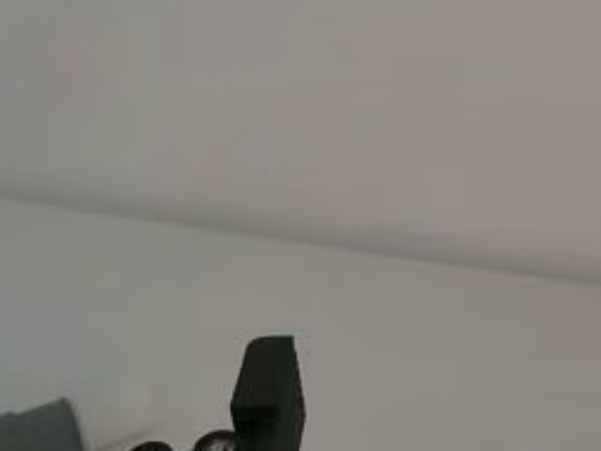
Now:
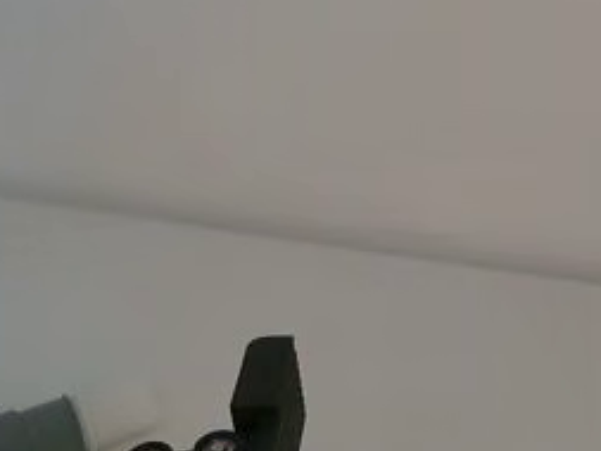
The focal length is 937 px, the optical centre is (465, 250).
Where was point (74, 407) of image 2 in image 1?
[73, 409]
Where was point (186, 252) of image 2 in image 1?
[185, 254]
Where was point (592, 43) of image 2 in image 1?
[592, 44]
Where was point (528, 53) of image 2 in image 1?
[528, 54]
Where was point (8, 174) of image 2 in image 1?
[6, 176]
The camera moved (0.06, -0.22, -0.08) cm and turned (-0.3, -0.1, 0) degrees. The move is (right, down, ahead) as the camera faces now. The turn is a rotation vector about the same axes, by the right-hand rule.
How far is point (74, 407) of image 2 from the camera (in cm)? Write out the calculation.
In image 1: (73, 409)
Lens distortion: small
Without the rotation = (73, 409) rotated by (0.3, 0.1, 0) degrees = (75, 404)
Parallax in y = 404 − 407 = -3 px, too small to triangulate
Estimated depth ≈ 35.4 cm
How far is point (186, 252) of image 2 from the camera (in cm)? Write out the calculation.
In image 1: (185, 254)
Lens distortion: small
Without the rotation = (185, 254) rotated by (0.3, 0.1, 0) degrees = (187, 249)
Parallax in y = 249 − 252 = -3 px, too small to triangulate
Estimated depth ≈ 49.8 cm
